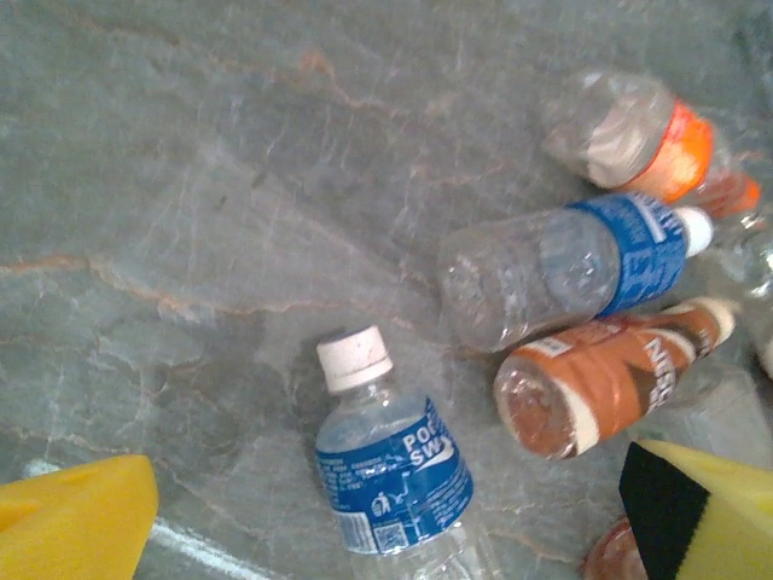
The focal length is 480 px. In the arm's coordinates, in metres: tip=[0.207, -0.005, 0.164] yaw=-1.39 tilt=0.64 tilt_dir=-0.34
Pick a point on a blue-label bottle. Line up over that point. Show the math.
Blue-label bottle: pixel (391, 465)
Where the gripper would land: (285, 388)
Offset right in the image ≈ 0.034 m
Offset up in the image ≈ -0.026 m
Image right, in the arm's axes = (cos(yaw), sin(yaw)) = (cos(-1.39), sin(-1.39)) = (0.180, -0.984)
Image up, in the arm's axes = (-sin(yaw), cos(yaw)) = (0.984, 0.180)
Move = offset right · image right + offset up · image up = 0.034 · (0.180, -0.984) + (-0.026) · (0.984, 0.180) = (-0.019, -0.038) m
New position = tip + move = (0.207, -0.005) + (-0.019, -0.038) = (0.188, -0.043) m
Distance to move = √((-0.019)² + (-0.038)²) = 0.042 m
Lined up before the move (within 0.02 m)? 0.042 ≥ 0.02, so no
